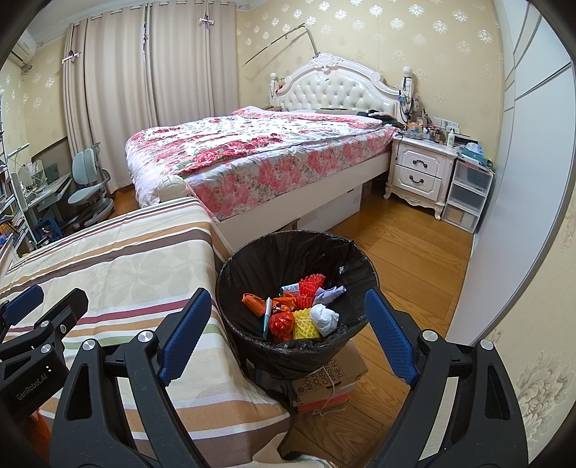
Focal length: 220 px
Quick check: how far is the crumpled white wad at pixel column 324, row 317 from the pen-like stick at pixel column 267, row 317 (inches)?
approx. 4.3 inches

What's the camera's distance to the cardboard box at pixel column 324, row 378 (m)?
approx. 0.433 metres

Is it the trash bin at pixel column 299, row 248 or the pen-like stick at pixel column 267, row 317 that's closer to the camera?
the pen-like stick

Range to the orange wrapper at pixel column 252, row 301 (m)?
approx. 0.388 metres

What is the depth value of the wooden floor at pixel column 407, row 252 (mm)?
approx. 1216 millimetres

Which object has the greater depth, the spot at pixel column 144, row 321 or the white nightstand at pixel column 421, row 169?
the white nightstand at pixel column 421, row 169

